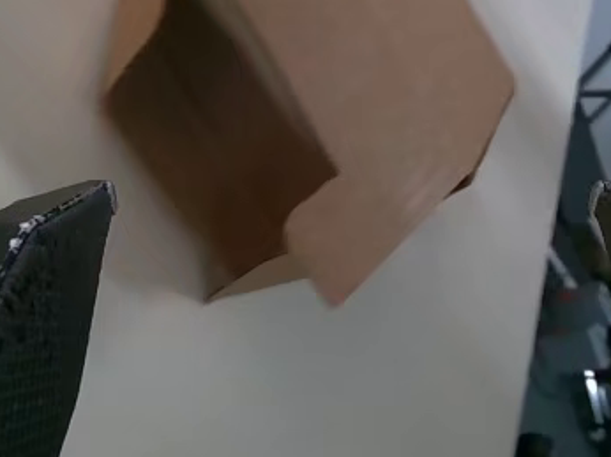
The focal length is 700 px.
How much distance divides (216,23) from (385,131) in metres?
0.049

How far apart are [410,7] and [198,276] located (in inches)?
3.80

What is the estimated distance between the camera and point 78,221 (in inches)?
3.29

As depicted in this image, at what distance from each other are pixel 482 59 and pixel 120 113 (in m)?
0.113

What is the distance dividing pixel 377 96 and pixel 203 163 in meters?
0.053

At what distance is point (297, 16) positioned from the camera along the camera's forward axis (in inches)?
6.29

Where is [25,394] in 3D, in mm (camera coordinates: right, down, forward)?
(-28, 16, 70)

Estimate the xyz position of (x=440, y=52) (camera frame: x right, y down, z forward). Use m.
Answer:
(0.039, -0.051, 0.197)

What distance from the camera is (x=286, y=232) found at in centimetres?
15.7

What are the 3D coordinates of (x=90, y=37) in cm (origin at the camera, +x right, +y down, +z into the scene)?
(-6.3, -5.5, 19.5)

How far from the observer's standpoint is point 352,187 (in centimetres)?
16.4

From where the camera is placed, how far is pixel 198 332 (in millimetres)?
192

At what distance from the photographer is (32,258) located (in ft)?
0.235

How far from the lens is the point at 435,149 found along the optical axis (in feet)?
0.602

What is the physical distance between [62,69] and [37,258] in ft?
0.424

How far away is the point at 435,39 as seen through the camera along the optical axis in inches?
7.73

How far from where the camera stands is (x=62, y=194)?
8.6cm
